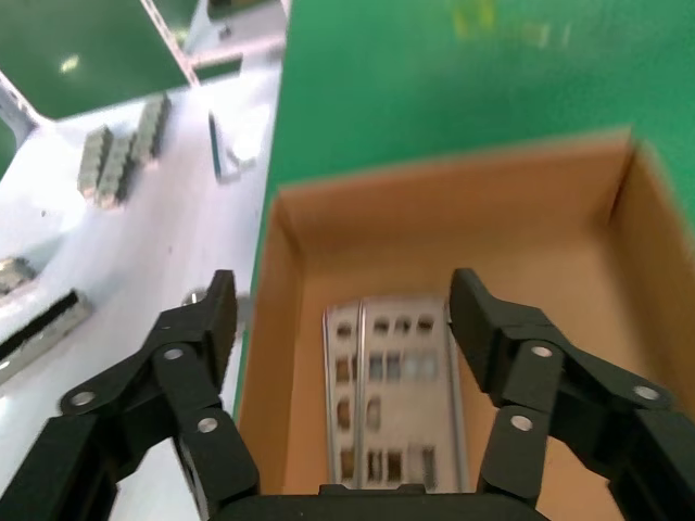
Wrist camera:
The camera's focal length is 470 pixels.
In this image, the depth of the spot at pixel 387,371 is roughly 231 millimetres.
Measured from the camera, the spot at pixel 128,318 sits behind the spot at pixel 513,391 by 355 millimetres.
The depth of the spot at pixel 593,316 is 237 millimetres.
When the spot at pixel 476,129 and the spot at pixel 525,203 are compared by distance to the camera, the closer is the spot at pixel 525,203.
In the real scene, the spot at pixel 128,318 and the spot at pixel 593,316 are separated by 405 millimetres, point to point.
